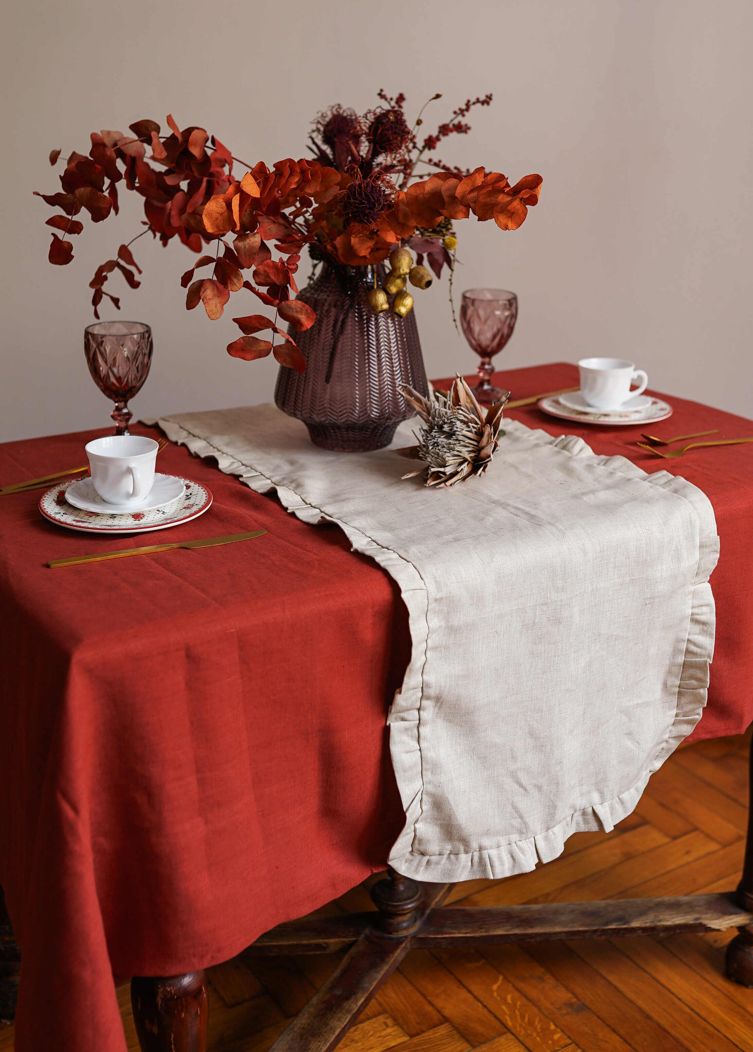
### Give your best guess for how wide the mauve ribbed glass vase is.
approximately 0.23 metres

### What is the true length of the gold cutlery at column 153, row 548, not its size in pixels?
approximately 0.23 metres

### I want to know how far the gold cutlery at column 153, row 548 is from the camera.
approximately 1.55 metres

